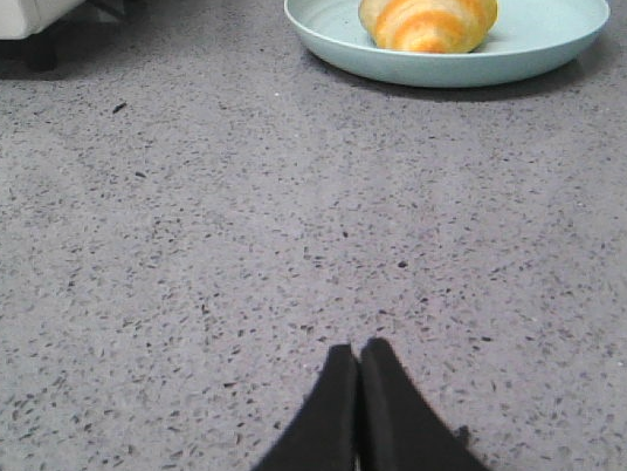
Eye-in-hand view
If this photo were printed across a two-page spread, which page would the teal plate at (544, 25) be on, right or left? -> right
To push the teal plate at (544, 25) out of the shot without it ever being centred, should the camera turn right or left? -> left
